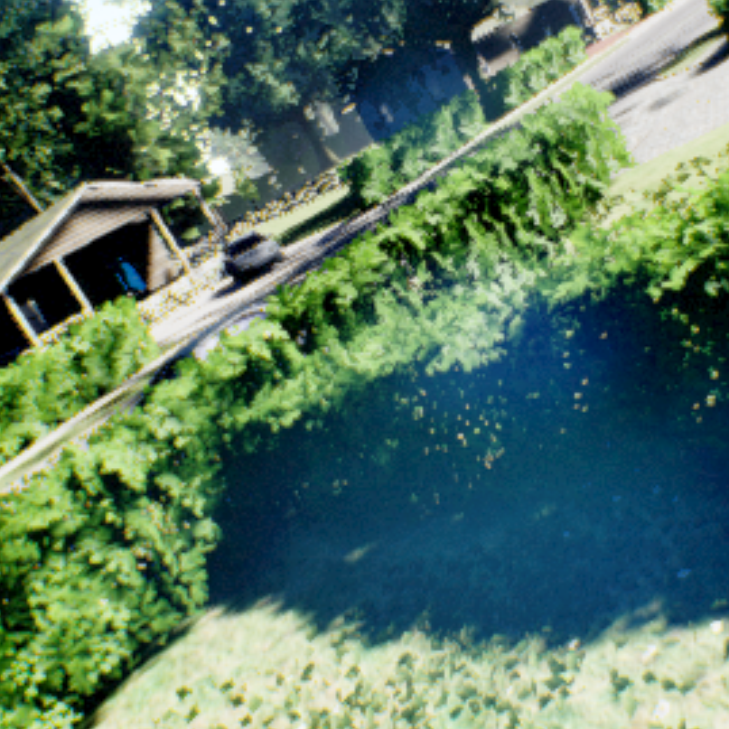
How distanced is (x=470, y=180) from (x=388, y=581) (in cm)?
706

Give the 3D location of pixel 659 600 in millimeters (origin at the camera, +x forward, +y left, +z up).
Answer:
(5525, -1864, -1425)

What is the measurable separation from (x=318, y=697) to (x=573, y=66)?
4779cm

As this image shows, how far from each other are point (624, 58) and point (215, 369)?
3447 centimetres

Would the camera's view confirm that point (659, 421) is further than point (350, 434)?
No

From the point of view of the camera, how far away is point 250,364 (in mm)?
10722

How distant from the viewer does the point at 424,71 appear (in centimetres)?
5714

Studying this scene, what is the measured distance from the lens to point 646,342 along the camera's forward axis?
617 cm

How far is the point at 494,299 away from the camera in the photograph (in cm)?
679

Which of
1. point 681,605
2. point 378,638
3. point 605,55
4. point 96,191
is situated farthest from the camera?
point 605,55

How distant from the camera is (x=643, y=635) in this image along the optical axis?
5.36 meters

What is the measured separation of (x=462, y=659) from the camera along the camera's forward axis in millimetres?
6429

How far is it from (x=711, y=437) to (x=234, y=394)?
5.62 meters

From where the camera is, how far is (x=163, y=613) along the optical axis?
9.22m

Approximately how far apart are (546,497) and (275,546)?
12.0ft

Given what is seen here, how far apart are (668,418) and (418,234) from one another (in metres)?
6.77

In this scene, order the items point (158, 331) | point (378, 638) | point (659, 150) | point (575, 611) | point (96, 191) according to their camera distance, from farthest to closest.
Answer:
point (96, 191)
point (158, 331)
point (659, 150)
point (378, 638)
point (575, 611)

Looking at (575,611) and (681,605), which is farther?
(575,611)

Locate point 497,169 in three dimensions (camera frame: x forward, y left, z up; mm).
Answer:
(13737, -2209, 3227)

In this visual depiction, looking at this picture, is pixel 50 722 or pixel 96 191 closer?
pixel 50 722

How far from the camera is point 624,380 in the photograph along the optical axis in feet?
20.9

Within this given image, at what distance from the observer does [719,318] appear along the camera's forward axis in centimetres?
552

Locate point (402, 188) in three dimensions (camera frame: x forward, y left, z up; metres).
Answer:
(36.24, -1.72, 7.61)
